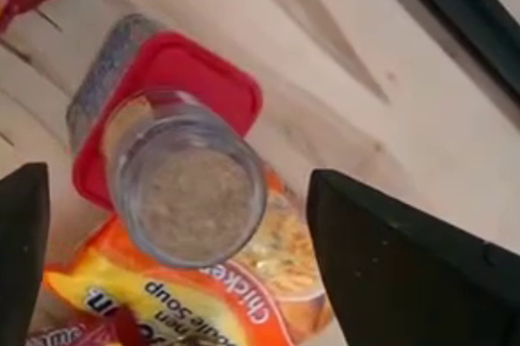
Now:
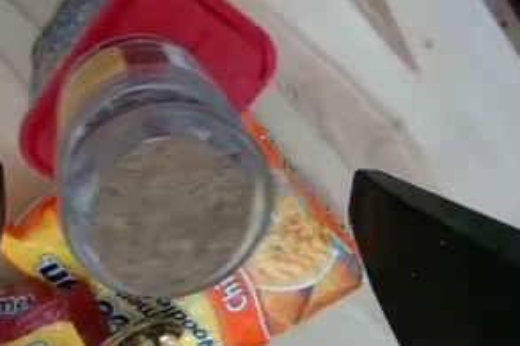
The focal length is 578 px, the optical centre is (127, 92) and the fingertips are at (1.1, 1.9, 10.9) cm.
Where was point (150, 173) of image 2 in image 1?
[180, 172]
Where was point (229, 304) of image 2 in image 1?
[254, 317]
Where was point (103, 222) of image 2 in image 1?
[151, 209]
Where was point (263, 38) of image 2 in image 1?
[251, 81]
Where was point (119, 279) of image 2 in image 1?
[167, 253]
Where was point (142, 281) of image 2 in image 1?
[183, 253]
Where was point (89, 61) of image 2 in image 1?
[122, 109]
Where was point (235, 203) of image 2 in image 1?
[240, 191]
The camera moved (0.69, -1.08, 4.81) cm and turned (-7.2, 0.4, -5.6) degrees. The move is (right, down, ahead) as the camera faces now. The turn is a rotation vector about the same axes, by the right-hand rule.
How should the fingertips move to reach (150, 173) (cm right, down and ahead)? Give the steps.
Match in image 1: (180, 172)
Lens distortion: small
With the camera's turn undone = (180, 172) rotated by (7.2, -0.4, 5.6) degrees = (171, 103)
Shift in y = 103 − 173 = -70 px
Pixels from centre = 103 − 92 = 11 px
Depth = (focal length × move down − pixels from centre × move ahead) / shift = (578 × (-1.08) − 11 × 4.81) / (-70) = (-624.24 − 52.91) / (-70) = -677.15 / (-70) = 9.7 cm
Right of the camera = (x − centre x) × depth / focal length = (150 − 127) × 9.7 / 578 = 0.4 cm
Down from the camera = (y − centre y) × depth / focal length = (173 − 92) × 9.7 / 578 = 1.4 cm
From the fingertips = (right, down, depth) − fingertips = (0.4, 1.4, 9.7) − (1.1, 1.9, 10.9) = (-0.7, -0.5, -1.2) cm
Between the fingers? yes
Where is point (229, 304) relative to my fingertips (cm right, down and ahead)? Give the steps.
Match in image 1: (254, 317)
Lens distortion: small
With the camera's turn undone = (254, 317) rotated by (7.2, -0.4, 5.6) degrees = (227, 247)
Shift in y = 247 − 304 = -57 px
Pixels from centre = 247 − 92 = 155 px
Depth = (focal length × move down − pixels from centre × move ahead) / shift = (578 × (-1.08) − 155 × 4.81) / (-57) = (-624.24 − 745.55) / (-57) = -1369.79 / (-57) = 24.0 cm
Right of the camera = (x − centre x) × depth / focal length = (229 − 127) × 24.0 / 578 = 4.2 cm
Down from the camera = (y − centre y) × depth / focal length = (304 − 92) × 24.0 / 578 = 8.8 cm
From the fingertips = (right, down, depth) − fingertips = (4.2, 8.8, 24.0) − (1.1, 1.9, 10.9) = (3.1, 6.9, 13.1) cm
Between the fingers? no
